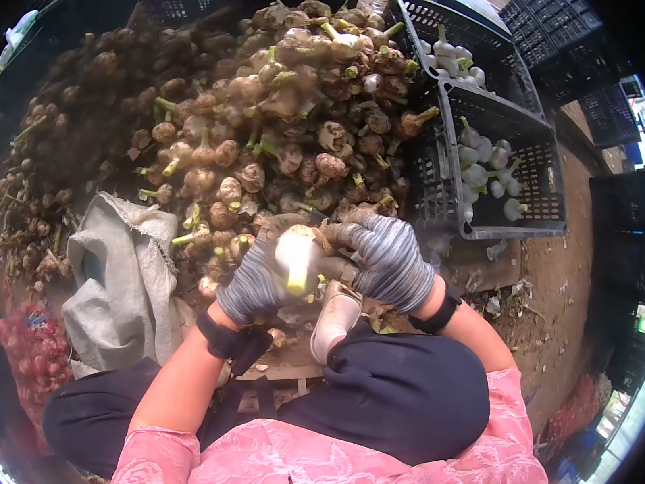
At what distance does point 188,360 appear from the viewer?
22.0 centimetres

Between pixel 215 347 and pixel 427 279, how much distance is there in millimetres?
240

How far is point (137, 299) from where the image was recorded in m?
0.366

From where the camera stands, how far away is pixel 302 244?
261 mm

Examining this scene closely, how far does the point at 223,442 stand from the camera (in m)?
0.216

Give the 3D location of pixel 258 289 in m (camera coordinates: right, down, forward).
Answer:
(-0.067, 0.049, 0.251)

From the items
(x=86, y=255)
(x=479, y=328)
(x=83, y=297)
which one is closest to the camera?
(x=479, y=328)

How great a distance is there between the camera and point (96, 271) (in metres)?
0.393

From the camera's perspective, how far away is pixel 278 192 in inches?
18.93

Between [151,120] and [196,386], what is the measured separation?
1.781 ft

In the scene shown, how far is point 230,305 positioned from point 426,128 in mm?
471

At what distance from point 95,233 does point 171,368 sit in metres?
0.344

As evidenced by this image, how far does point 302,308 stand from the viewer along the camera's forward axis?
21.23 inches

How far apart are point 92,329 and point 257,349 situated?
389 mm

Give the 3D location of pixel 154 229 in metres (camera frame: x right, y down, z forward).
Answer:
(-0.330, -0.029, 0.408)

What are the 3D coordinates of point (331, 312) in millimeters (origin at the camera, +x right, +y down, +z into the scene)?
(20, 143, 493)

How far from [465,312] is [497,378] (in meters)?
0.106

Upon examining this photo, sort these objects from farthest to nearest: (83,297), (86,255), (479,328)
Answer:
(86,255)
(83,297)
(479,328)

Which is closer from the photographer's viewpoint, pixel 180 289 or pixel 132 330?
pixel 132 330

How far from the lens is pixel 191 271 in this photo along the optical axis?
0.483 metres

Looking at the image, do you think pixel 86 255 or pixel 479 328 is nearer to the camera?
pixel 479 328

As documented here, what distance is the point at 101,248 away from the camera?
338mm

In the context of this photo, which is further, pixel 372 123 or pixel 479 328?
pixel 372 123
